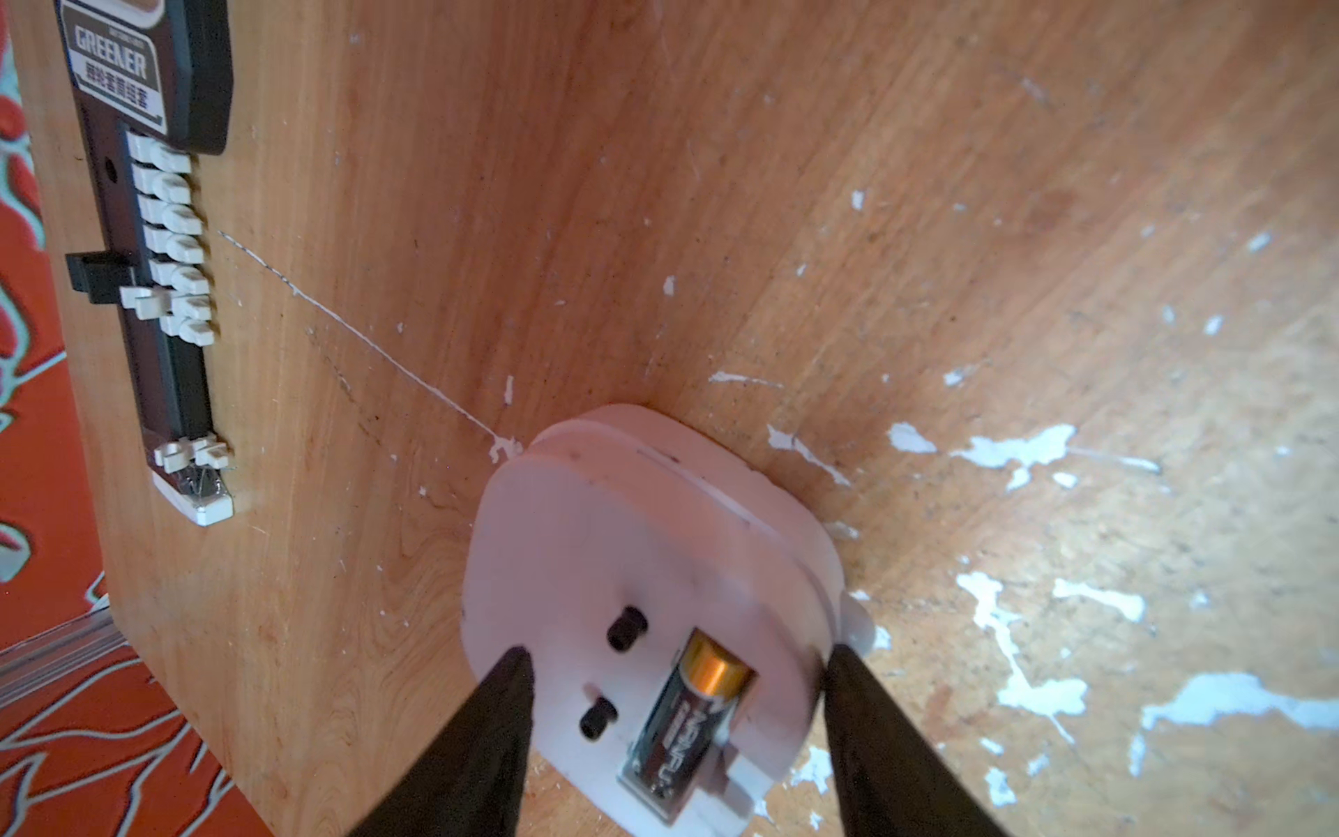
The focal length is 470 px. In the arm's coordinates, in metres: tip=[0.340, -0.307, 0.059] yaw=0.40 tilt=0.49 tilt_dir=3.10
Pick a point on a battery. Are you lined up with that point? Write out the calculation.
Battery: at (676, 739)
Where the gripper would land: (680, 665)
Offset right in the image ≈ -0.001 m
Offset up in the image ≈ -0.017 m
Image right, in the arm's axes = (cos(yaw), sin(yaw)) = (cos(0.40), sin(0.40)) = (0.921, 0.389)
Image up, in the arm's axes = (-sin(yaw), cos(yaw)) = (-0.389, 0.921)
Move = offset right × image right + offset up × image up = -0.001 × (0.921, 0.389) + (-0.017) × (-0.389, 0.921) = (0.006, -0.016) m
Target = tip + move = (0.340, -0.307) + (0.006, -0.016) = (0.346, -0.323) m
Distance to move = √(0.006² + (-0.016)²) = 0.017 m
Lined up (within 0.02 m)? 0.017 < 0.02, so yes
